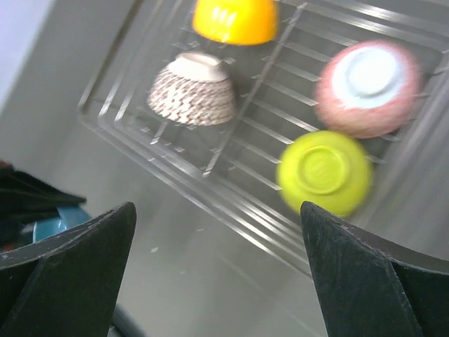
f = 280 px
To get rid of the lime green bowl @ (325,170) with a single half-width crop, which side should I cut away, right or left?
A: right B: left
A: right
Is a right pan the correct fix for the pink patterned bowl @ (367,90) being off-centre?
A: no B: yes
B: yes
